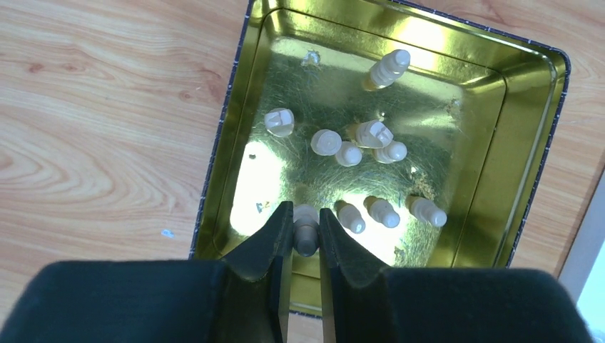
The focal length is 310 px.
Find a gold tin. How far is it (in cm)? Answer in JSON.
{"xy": [469, 108], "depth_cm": 21.2}
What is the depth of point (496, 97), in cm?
21.0
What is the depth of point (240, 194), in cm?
21.1
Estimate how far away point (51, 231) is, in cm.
20.9
